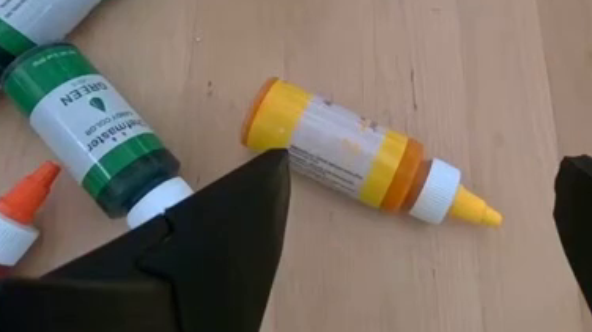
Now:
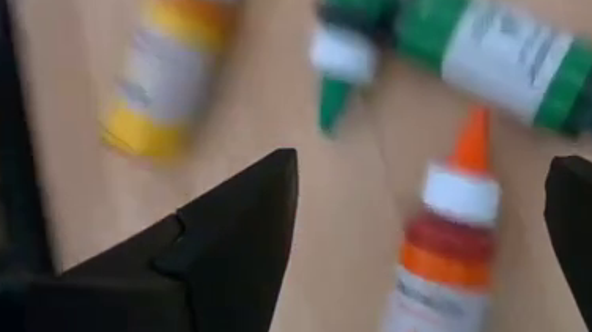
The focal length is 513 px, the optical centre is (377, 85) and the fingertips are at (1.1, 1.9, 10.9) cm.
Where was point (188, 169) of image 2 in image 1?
out of view
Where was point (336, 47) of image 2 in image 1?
out of view
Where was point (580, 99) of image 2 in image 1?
[121, 175]
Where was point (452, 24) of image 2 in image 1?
[56, 81]
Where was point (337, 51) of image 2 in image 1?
out of view
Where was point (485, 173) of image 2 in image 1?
[28, 218]
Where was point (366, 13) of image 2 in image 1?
out of view
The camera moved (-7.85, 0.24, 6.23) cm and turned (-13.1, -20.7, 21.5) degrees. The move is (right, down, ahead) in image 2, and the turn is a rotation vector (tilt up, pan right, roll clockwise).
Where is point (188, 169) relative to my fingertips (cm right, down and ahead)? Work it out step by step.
In image 1: out of view, so can't triangulate
Estimated depth ≈ 24.5 cm
Right of the camera = (x - centre x) × depth / focal length = (188 - 377) × 24.5 / 513 = -9.0 cm
Down from the camera = (y - centre y) × depth / focal length = (169 - 85) × 24.5 / 513 = 4.0 cm
Offset = (right, down, depth) - fingertips = (-9.0, 4.0, 24.5) - (1.1, 1.9, 10.9) = (-10.1, 2.1, 13.6) cm
Between the fingers? no
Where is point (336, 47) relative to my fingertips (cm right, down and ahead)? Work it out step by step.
In image 1: out of view, so can't triangulate
Estimated depth ≈ 19.7 cm
Right of the camera = (x - centre x) × depth / focal length = (336 - 377) × 19.7 / 513 = -1.6 cm
Down from the camera = (y - centre y) × depth / focal length = (47 - 85) × 19.7 / 513 = -1.5 cm
Offset = (right, down, depth) - fingertips = (-1.6, -1.5, 19.7) - (1.1, 1.9, 10.9) = (-2.7, -3.4, 8.8) cm
Between the fingers? no
